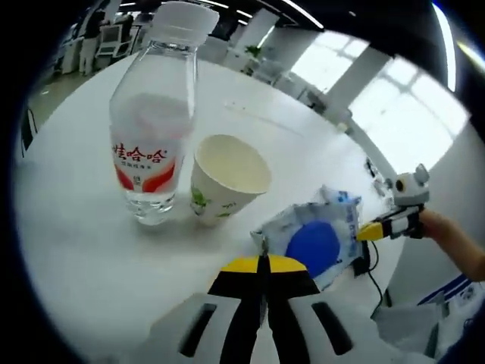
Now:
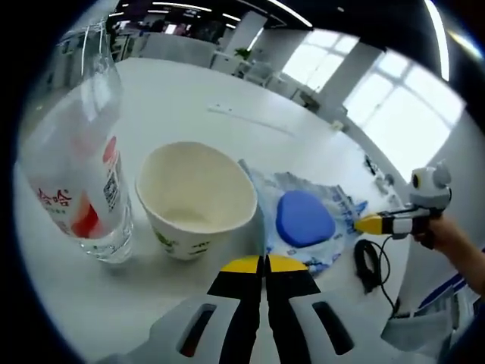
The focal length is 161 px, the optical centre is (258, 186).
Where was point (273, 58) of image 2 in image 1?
[283, 57]
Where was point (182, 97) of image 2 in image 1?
[201, 94]
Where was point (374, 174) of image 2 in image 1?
[374, 177]
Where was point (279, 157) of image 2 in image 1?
[286, 153]
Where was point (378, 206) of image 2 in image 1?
[374, 208]
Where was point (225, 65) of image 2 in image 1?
[235, 61]
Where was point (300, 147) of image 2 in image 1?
[305, 146]
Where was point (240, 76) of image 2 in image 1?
[249, 73]
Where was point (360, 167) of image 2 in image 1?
[360, 169]
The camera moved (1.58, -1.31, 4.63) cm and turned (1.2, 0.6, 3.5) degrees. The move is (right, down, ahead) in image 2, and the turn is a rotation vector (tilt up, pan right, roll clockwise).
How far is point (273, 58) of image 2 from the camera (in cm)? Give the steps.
In image 1: (283, 57)
Lens distortion: too large to triangulate
Depth ~ 328.5 cm
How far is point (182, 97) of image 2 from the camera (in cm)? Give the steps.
In image 1: (201, 94)
Lens distortion: too large to triangulate
Depth ~ 30.9 cm
